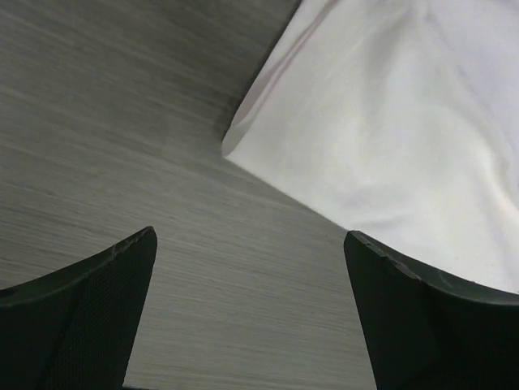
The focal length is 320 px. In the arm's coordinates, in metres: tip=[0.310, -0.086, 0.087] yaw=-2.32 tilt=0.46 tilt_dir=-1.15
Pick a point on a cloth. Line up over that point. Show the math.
Cloth: pixel (377, 115)
Where the gripper would land: (234, 178)
Offset right in the image ~ 0.095 m
Offset up in the image ~ 0.039 m
Image right, in the arm's axes = (cos(yaw), sin(yaw)) = (cos(-2.32), sin(-2.32)) = (-0.681, -0.732)
Image up, in the arm's axes = (-sin(yaw), cos(yaw)) = (0.732, -0.681)
Move = offset right * image right + offset up * image up = 0.095 * (-0.681, -0.732) + 0.039 * (0.732, -0.681) = (-0.036, -0.096) m
Target = tip + move = (0.310, -0.086) + (-0.036, -0.096) = (0.274, -0.182) m
Length of the move = sqrt((-0.036)**2 + (-0.096)**2) = 0.103 m
Lined up already (within 0.02 m)? 0.103 >= 0.02, so no
